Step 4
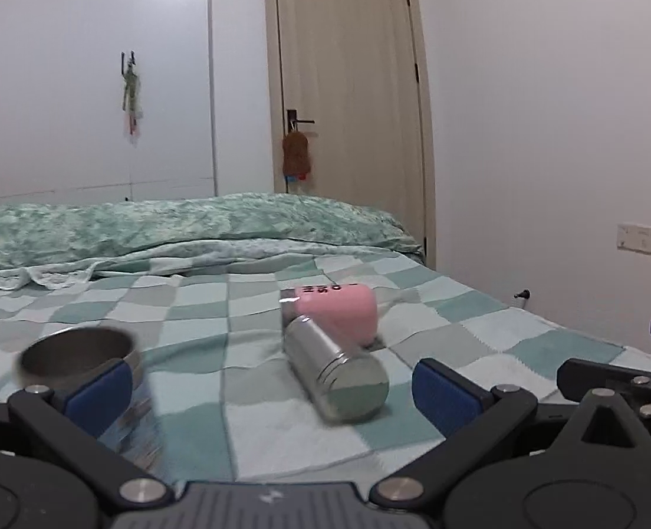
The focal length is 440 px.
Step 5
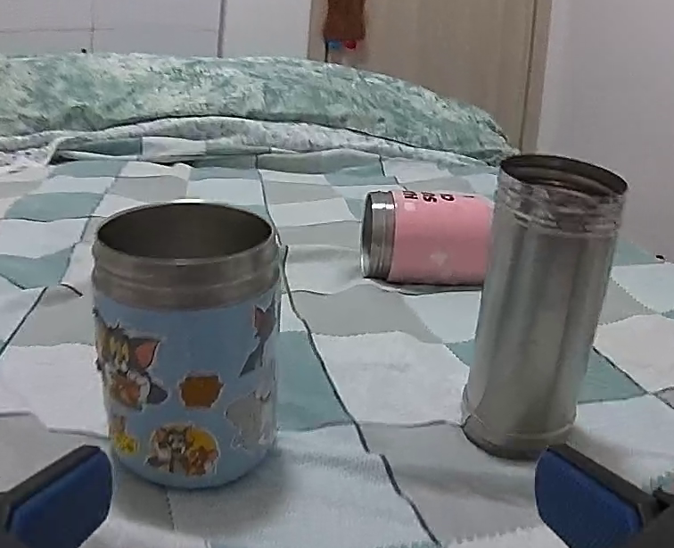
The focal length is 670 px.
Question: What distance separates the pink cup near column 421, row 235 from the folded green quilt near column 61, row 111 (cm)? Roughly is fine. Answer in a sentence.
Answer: A straight line from the pink cup near column 421, row 235 to the folded green quilt near column 61, row 111 would be 72 centimeters long.

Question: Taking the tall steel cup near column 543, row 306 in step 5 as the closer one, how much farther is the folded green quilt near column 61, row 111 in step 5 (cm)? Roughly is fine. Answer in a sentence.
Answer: The extra depth of the folded green quilt near column 61, row 111 in step 5 over the tall steel cup near column 543, row 306 in step 5 is 70 centimeters.

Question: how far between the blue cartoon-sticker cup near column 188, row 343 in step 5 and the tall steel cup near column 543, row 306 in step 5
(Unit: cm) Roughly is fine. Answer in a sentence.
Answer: Taking depth into account, the blue cartoon-sticker cup near column 188, row 343 in step 5 and the tall steel cup near column 543, row 306 in step 5 are 16 centimeters apart.

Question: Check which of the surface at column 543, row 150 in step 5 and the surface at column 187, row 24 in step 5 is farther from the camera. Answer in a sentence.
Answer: Of the two, the surface at column 543, row 150 in step 5 and the surface at column 187, row 24 in step 5, the farther is the surface at column 543, row 150 in step 5.

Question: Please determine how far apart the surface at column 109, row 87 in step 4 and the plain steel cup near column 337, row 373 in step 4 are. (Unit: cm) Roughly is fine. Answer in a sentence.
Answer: The surface at column 109, row 87 in step 4 and the plain steel cup near column 337, row 373 in step 4 are 217 centimeters apart.

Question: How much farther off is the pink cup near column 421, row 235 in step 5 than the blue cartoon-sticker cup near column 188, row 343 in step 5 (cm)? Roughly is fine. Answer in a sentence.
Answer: Relative to the camera, the pink cup near column 421, row 235 in step 5 is deeper than the blue cartoon-sticker cup near column 188, row 343 in step 5 by 31 centimeters.

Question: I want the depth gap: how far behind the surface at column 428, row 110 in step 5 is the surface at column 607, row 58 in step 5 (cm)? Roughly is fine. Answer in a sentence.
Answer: The surface at column 607, row 58 in step 5 sits deeper in the scene than the surface at column 428, row 110 in step 5, by 88 centimeters.

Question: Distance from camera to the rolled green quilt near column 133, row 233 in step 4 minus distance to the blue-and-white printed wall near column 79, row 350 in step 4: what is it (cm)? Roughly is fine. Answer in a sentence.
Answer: Behind the blue-and-white printed wall near column 79, row 350 in step 4, at a greater camera distance, sits the rolled green quilt near column 133, row 233 in step 4, by 76 centimeters.

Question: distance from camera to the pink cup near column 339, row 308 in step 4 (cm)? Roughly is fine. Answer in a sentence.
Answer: Measured from the camera, the pink cup near column 339, row 308 in step 4 is 52 centimeters away.

